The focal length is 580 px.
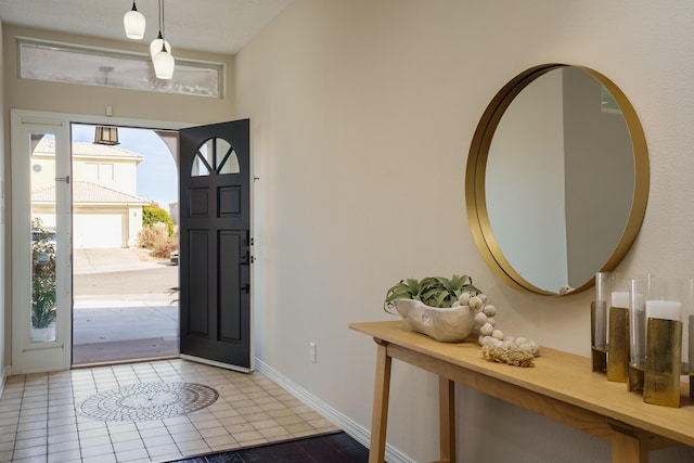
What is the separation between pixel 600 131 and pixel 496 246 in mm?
557

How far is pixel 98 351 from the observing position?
18.5 feet

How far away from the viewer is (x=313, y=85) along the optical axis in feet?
12.1

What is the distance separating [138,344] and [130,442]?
308cm

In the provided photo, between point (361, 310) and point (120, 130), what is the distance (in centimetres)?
652

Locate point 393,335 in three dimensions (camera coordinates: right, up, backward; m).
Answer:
(0.16, -0.37, -2.06)

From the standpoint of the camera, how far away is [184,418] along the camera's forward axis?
3461mm

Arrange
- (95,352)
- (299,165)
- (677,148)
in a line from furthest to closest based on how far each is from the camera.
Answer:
(95,352) > (299,165) > (677,148)

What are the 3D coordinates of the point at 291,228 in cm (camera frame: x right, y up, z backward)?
(-39, 2, -406)

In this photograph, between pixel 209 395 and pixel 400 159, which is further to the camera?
pixel 209 395

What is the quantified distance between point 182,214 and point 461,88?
132 inches

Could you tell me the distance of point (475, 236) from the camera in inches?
85.4

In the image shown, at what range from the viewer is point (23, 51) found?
464 centimetres

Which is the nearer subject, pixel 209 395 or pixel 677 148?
pixel 677 148

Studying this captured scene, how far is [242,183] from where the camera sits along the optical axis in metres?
4.52

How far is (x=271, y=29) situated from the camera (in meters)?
4.41

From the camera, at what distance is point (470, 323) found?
6.34 feet

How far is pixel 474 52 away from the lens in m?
2.25

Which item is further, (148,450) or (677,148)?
(148,450)

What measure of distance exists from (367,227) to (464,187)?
88 centimetres

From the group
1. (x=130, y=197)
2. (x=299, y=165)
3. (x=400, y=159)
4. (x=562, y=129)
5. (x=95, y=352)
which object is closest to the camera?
(x=562, y=129)

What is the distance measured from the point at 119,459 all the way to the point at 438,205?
1.98 m

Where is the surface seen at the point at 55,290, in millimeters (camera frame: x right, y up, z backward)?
(-2365, -476, -4727)
